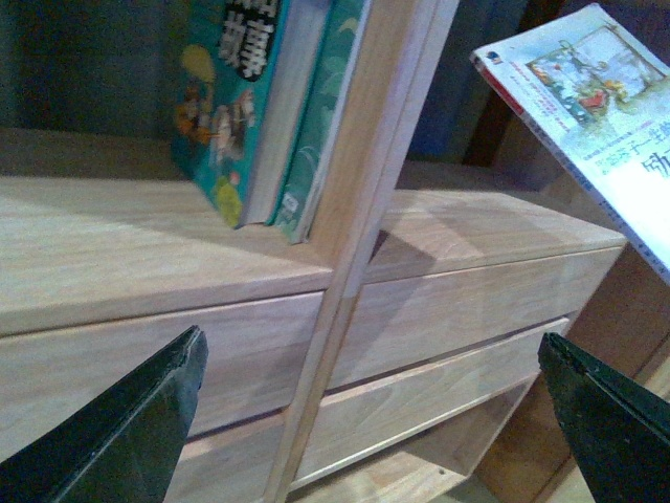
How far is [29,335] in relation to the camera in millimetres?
220

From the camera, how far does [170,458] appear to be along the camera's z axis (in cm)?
8.5

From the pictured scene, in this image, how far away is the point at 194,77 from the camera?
15.07 inches

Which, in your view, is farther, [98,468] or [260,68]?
[260,68]

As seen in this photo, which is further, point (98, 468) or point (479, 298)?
point (479, 298)

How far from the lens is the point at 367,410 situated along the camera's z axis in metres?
0.50

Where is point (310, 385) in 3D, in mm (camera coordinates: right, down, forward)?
(-23, 121, 397)

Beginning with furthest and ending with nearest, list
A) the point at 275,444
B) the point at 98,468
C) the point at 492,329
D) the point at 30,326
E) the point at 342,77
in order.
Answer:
the point at 492,329 > the point at 275,444 > the point at 342,77 > the point at 30,326 > the point at 98,468

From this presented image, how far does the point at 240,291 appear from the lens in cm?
28.6

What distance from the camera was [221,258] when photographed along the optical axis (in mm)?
303

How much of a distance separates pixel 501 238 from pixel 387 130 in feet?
0.92

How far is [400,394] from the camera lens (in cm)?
52.5

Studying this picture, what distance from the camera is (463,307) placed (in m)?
0.48

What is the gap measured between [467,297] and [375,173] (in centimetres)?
23.9

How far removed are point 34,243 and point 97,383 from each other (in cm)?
9.7

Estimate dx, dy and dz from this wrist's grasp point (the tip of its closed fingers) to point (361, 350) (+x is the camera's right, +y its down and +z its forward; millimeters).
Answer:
(18, 71, 312)

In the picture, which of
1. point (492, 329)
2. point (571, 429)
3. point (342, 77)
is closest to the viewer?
point (571, 429)

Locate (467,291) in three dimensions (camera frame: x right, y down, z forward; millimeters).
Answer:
(149, 38, 468)

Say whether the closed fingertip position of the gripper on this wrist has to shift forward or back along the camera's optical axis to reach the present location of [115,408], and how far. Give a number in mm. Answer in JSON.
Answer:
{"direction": "back", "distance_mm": 31}

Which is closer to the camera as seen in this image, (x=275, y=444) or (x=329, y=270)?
(x=329, y=270)

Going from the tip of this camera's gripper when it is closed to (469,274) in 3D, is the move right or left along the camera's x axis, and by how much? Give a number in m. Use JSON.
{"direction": "right", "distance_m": 0.136}

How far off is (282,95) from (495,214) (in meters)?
0.38

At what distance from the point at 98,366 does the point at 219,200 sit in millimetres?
162

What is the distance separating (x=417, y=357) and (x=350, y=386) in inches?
3.44

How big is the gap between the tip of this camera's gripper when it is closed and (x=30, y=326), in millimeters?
206

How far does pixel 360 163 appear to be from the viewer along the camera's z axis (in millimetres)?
296

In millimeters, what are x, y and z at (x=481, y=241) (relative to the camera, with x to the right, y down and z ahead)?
(167, -18, 476)
